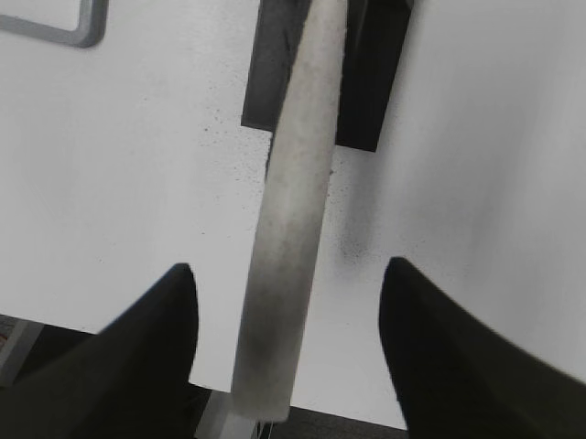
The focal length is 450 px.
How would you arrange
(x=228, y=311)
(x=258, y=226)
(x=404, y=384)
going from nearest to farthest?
(x=404, y=384)
(x=258, y=226)
(x=228, y=311)

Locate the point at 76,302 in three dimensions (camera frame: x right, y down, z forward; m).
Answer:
(-0.146, 0.066, 0.302)

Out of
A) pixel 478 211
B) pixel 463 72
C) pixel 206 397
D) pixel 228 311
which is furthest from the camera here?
pixel 206 397

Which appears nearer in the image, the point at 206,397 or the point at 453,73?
the point at 453,73

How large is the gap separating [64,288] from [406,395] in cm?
26.4

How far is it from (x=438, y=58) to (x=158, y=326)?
20.9 cm

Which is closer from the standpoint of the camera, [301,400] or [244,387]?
[244,387]

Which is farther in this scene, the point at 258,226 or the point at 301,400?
the point at 301,400

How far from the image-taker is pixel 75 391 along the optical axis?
0.070 m

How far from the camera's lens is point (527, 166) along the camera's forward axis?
255 millimetres

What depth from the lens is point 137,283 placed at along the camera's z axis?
29.5 centimetres

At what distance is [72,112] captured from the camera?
266 mm

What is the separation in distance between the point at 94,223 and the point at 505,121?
0.252m

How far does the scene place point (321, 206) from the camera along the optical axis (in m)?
0.128

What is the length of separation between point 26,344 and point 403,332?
0.729 m

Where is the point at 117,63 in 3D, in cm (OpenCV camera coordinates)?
(-10.0, -7.9, 25.6)

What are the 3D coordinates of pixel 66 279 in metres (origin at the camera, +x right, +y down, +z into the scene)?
(-0.150, 0.050, 0.298)

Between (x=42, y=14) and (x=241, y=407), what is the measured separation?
23.2 cm

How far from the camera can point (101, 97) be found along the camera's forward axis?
262 millimetres

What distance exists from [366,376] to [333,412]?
0.037 m

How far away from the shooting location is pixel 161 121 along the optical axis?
0.864 feet

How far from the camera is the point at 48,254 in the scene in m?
0.293

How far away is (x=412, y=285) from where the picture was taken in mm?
105
